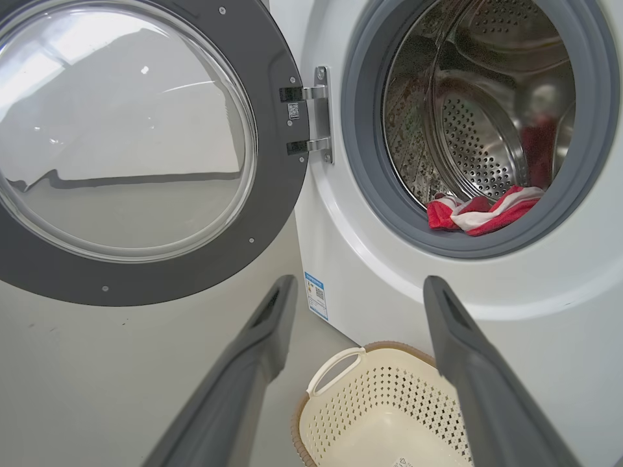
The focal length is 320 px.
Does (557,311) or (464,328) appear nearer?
(464,328)

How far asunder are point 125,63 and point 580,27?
1.450 ft

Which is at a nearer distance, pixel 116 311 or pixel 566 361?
pixel 566 361

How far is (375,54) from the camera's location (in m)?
0.438

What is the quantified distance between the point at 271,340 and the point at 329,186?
50.8 centimetres

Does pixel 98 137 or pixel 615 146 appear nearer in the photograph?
pixel 615 146

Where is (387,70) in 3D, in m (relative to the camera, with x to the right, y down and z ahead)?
(0.114, -0.242, 0.480)

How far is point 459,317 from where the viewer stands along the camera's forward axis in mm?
82

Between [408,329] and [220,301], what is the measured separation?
574mm

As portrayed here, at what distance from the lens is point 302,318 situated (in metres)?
0.800

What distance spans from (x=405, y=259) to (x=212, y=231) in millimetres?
298

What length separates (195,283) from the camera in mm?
511

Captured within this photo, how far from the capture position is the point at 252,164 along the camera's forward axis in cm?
48.7

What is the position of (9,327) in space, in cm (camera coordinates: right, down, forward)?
(-75.7, 23.8, 84.1)

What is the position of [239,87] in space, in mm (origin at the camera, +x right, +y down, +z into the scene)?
(-93, -190, 442)

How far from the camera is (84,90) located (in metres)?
0.371

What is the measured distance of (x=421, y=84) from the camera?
72.6 centimetres

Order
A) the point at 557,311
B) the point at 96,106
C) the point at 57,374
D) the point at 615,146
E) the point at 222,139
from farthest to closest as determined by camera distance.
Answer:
the point at 57,374 → the point at 222,139 → the point at 96,106 → the point at 557,311 → the point at 615,146

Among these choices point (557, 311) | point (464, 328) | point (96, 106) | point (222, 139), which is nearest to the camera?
point (464, 328)

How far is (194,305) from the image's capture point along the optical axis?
905mm

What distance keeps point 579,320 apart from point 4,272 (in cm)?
63.7

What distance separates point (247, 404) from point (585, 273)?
366mm

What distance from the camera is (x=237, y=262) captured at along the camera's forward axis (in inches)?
20.93
